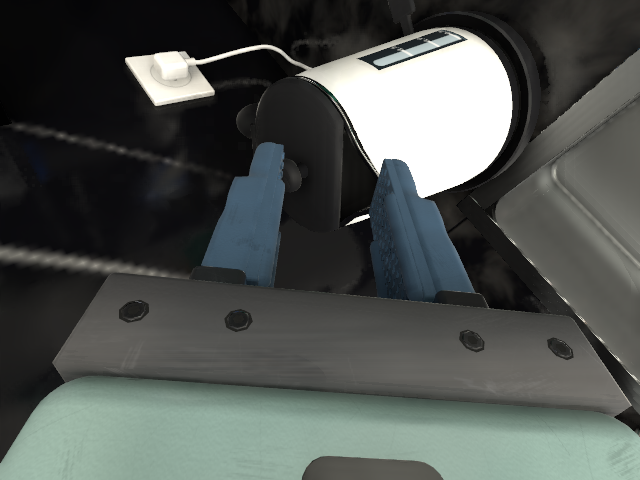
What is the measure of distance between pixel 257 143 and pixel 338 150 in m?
0.096

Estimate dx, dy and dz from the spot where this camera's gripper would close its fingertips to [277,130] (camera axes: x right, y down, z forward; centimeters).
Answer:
(-3.6, -5.6, 10.9)

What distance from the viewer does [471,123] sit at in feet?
0.922

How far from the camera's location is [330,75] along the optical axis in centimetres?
23.8

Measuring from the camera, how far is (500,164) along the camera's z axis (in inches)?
13.77

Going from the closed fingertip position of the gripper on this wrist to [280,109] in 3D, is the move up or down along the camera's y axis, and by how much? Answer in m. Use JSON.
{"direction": "up", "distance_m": 0.068}

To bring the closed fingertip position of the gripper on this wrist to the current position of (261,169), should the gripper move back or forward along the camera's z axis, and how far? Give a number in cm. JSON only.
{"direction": "back", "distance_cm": 2.9}

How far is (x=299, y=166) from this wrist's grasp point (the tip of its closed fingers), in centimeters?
10.4

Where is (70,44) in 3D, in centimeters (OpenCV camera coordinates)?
(-31.6, -24.8, 44.3)

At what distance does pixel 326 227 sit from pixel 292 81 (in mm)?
106

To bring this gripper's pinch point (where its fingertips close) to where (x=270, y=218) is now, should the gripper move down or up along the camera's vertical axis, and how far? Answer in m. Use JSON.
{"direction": "down", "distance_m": 0.020}

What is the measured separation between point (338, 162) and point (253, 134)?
0.336 feet

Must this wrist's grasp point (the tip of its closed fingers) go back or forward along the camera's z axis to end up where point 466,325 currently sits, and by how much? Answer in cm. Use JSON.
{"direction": "back", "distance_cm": 8.3}

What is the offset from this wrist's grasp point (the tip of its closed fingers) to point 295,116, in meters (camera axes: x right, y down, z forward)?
(-0.021, -0.059, 0.089)

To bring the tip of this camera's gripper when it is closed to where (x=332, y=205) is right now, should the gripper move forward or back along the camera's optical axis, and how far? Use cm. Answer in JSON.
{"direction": "forward", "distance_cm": 10.4}

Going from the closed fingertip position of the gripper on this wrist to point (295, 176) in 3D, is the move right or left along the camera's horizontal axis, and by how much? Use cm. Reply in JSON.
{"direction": "left", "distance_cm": 2.1}

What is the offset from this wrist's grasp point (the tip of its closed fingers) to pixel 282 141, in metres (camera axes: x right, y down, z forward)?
(-0.032, -0.048, 0.110)

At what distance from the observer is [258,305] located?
0.212 feet

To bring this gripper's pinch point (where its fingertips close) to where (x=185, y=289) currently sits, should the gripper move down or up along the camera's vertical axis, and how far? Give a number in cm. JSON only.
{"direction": "down", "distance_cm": 3.5}

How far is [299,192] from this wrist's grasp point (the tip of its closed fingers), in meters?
0.122
